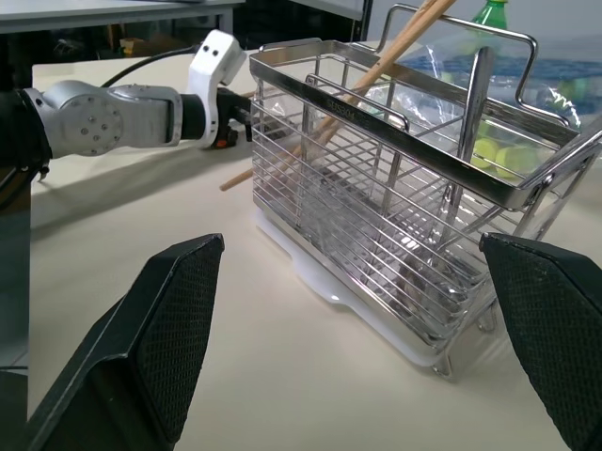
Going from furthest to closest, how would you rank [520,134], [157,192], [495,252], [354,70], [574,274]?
[157,192]
[354,70]
[520,134]
[495,252]
[574,274]

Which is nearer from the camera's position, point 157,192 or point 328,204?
point 328,204

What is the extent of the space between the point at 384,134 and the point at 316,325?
142mm

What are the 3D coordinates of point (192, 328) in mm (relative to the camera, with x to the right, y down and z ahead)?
(-22, 22, 78)

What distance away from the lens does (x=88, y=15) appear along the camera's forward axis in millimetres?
1006

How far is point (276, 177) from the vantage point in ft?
0.957

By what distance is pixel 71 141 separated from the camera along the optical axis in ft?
1.030

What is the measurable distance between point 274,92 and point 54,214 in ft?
0.745

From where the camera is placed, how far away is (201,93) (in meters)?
0.391

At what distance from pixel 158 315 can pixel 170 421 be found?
0.069ft

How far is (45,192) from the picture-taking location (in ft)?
1.165

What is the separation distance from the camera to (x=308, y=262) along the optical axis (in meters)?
0.293

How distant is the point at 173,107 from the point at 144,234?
133mm

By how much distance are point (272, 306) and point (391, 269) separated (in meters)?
0.092

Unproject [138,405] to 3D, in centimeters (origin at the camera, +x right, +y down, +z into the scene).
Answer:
(-2.6, 3.0, 6.0)

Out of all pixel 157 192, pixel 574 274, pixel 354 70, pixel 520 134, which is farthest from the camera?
pixel 157 192

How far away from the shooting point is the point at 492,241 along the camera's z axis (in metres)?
0.095

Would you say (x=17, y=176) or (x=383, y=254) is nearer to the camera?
(x=383, y=254)

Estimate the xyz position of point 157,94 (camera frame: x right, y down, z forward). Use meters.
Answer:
(-0.134, -0.127, 0.356)

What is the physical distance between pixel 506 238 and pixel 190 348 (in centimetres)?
7.9

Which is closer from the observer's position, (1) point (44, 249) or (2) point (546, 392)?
(2) point (546, 392)

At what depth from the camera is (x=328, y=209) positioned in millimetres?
256

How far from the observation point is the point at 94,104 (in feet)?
1.027
